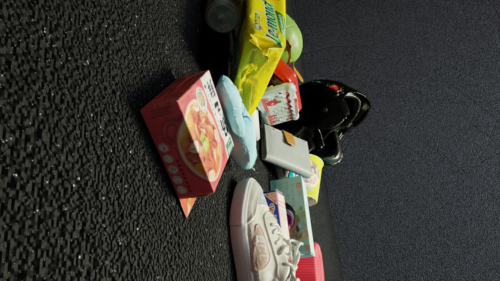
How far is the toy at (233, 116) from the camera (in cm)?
51.2
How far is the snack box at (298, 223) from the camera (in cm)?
77.6
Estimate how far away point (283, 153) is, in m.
0.803
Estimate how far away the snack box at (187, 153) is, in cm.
39.6
